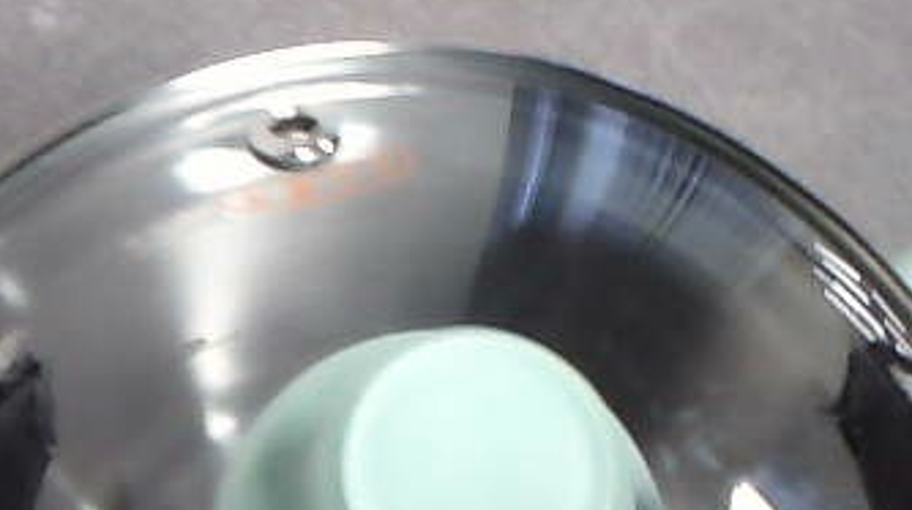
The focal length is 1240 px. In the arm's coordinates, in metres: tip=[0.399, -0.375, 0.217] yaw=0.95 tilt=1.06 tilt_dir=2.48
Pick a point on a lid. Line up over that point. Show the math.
Lid: pixel (296, 205)
Where the gripper would land: (462, 388)
Offset right in the picture ≈ -0.021 m
Offset up in the picture ≈ 0.041 m
Picture right, in the arm's axes = (cos(yaw), sin(yaw)) = (cos(0.95), sin(0.95)) = (0.582, 0.813)
Picture up, in the arm's axes = (-sin(yaw), cos(yaw)) = (-0.813, 0.582)
Move = offset right × picture right + offset up × picture up = -0.021 × (0.582, 0.813) + 0.041 × (-0.813, 0.582) = (-0.046, 0.007) m
New position = tip + move = (0.399, -0.375) + (-0.046, 0.007) = (0.353, -0.368) m
Length of the move = √((-0.046)² + 0.007²) = 0.047 m
Lined up before moving (within 0.02 m)? 0.047 ≥ 0.02, so no
